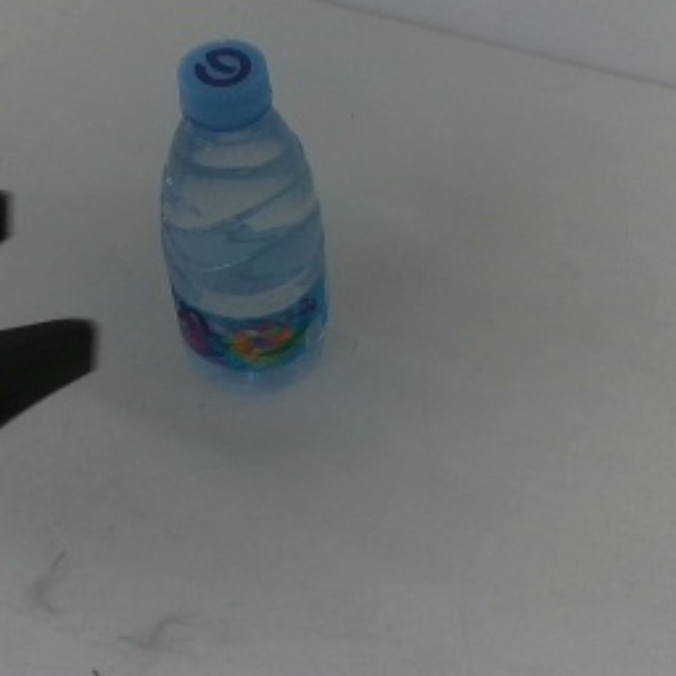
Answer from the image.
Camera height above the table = 44.3 centimeters
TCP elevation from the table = 33.2 centimeters
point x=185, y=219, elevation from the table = 11.4 centimeters
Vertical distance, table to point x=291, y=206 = 11.3 centimeters
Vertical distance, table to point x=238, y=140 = 15.4 centimeters
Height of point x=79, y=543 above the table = 0.0 centimeters
